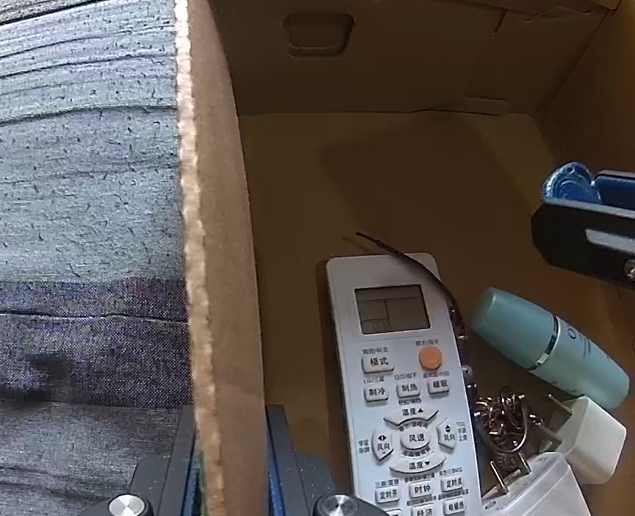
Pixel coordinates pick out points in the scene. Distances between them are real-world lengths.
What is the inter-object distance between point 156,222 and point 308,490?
14.2 cm

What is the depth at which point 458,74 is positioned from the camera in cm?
21.8

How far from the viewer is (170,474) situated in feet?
0.27

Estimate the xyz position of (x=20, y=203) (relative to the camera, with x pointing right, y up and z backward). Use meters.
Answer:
(-0.142, 0.030, -0.185)

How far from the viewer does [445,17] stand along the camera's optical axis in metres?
0.18

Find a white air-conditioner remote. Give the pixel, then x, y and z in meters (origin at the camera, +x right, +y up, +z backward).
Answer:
(405, 398), at (0.032, -0.049, -0.154)

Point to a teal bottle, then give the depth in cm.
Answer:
[552, 347], 16.4 cm

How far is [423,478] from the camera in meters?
0.14

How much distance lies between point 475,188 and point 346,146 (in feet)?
0.23

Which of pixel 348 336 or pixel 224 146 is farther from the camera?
pixel 348 336

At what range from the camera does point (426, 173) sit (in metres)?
0.22

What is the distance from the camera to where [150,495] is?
0.08 meters

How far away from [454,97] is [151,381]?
0.21m

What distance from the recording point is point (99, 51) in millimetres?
247

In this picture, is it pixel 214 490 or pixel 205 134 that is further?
pixel 205 134

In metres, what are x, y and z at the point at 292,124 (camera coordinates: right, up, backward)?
(-0.011, 0.068, -0.223)

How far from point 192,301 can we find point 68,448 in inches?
4.67

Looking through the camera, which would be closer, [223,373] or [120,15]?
[223,373]

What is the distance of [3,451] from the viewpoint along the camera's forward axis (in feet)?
0.43
